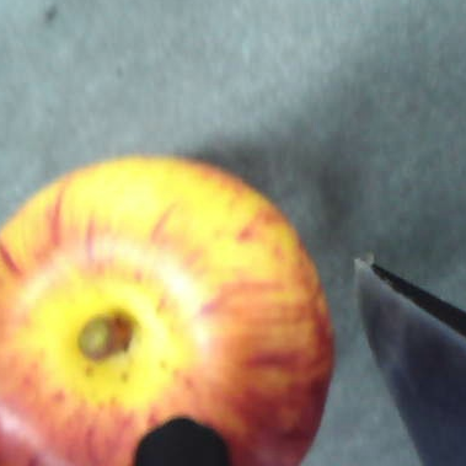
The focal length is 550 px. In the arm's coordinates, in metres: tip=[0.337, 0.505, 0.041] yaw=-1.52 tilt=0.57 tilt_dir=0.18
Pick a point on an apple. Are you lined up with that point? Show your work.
Apple: pixel (140, 311)
Going straight down, the gripper lands at: (172, 276)
Gap right in the picture ≈ -0.001 m
Gap up in the picture ≈ -0.005 m
Picture right, in the arm's axes = (cos(yaw), sin(yaw)) = (cos(-1.52), sin(-1.52)) = (0.051, -0.999)
Picture up, in the arm's axes = (-sin(yaw), cos(yaw)) = (0.999, 0.051)
Move = gap right × picture right + gap up × picture up = -0.001 × (0.051, -0.999) + (-0.005) × (0.999, 0.051) = (-0.005, 0.001) m
Goal = tip + move = (0.337, 0.505) + (-0.005, 0.001) = (0.332, 0.506) m
Distance to move = √((-0.005)² + 0.001²) = 0.005 m
Lined up (within 0.02 m)? 0.005 < 0.02, so yes
